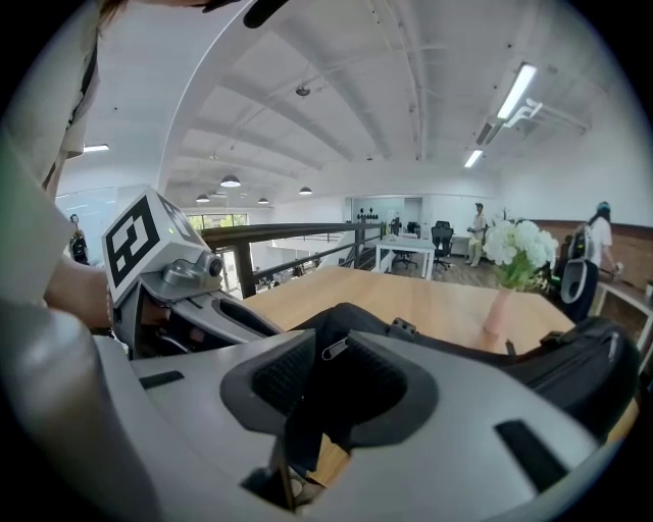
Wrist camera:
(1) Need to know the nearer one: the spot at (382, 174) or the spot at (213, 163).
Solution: The spot at (213, 163)
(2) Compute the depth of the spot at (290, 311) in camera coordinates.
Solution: Approx. 0.45 meters
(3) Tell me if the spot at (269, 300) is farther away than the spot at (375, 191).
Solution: No
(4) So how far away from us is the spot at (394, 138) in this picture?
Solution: Approx. 3.54 meters
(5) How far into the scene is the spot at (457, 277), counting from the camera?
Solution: Approx. 2.66 meters
